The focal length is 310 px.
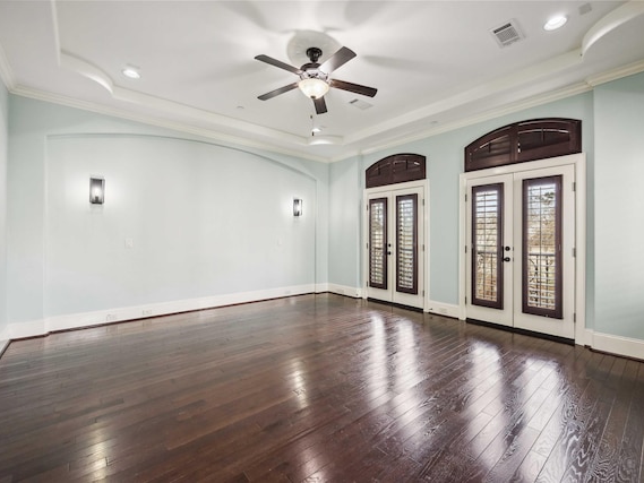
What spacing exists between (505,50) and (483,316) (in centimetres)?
360

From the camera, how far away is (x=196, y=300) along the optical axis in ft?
18.6

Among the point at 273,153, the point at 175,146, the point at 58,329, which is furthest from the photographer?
the point at 273,153

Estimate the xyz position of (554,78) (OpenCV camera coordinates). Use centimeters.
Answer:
(284, -199, 365)

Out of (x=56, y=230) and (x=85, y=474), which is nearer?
(x=85, y=474)

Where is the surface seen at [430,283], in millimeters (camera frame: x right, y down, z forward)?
(1959, 750, 5431)

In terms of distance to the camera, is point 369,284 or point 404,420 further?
point 369,284

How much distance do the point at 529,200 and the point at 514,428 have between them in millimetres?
3198

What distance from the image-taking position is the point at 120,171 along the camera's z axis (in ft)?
16.2

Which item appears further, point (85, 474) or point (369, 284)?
point (369, 284)

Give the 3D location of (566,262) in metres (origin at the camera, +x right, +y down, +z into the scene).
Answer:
(3.17, 0.28, 3.85)

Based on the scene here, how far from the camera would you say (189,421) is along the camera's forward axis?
7.58 ft

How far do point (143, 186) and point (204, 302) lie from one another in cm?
225

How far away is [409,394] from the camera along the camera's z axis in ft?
8.69

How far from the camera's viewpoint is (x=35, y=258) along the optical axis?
13.9ft

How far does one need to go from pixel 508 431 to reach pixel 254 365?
2.34 meters

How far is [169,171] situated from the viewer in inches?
212

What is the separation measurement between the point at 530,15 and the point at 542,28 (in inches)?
11.9

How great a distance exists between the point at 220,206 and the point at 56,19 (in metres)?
3.37

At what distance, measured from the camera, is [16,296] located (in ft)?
13.5

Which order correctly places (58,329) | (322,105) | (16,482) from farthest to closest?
(58,329) → (322,105) → (16,482)

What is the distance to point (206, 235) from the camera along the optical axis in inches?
228

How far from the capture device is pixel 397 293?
6.04 m
